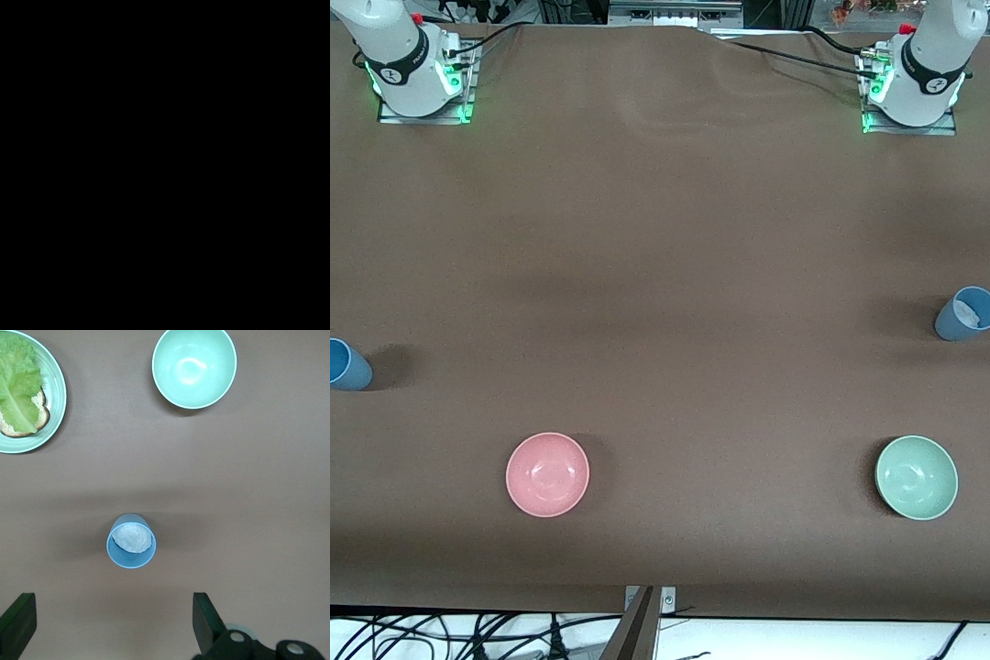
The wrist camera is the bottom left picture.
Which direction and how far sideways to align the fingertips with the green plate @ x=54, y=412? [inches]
5.1 inches to the left.

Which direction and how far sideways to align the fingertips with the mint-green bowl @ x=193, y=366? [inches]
4.6 inches to the right.

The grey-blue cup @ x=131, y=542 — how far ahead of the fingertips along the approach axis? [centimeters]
About 31.6 centimeters.

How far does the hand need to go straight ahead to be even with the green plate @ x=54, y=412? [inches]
About 12.9 inches.

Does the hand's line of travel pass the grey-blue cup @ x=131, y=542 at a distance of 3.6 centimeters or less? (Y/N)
N.

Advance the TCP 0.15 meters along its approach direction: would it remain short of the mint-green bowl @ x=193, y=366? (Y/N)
Y.

